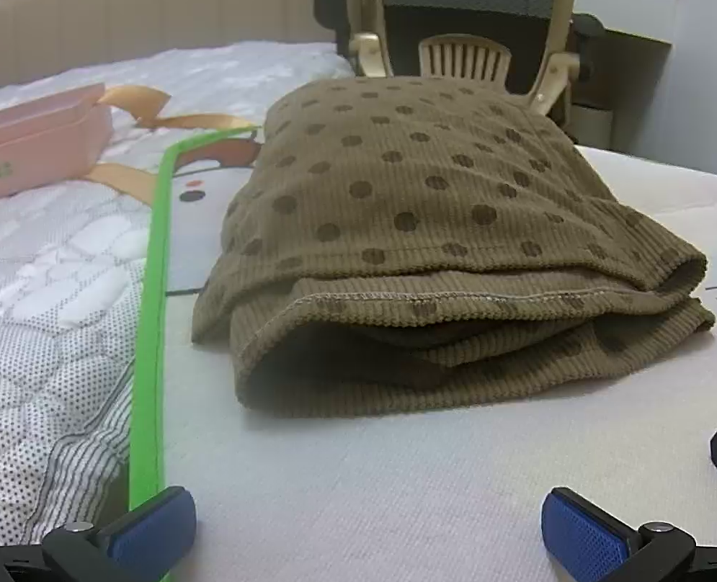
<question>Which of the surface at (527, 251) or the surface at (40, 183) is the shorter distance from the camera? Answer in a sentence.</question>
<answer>Weighing the surface at (527, 251) against the surface at (40, 183) for camera distance, the nearer is the surface at (527, 251).</answer>
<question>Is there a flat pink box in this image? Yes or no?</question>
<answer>yes</answer>
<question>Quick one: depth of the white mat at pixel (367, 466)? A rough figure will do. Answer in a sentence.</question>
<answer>The estimated depth of the white mat at pixel (367, 466) from the camera is 17 centimeters.</answer>
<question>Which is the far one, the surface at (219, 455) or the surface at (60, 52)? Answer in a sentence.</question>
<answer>For the surface at (219, 455) versus the surface at (60, 52), the deeper object is the surface at (60, 52).</answer>
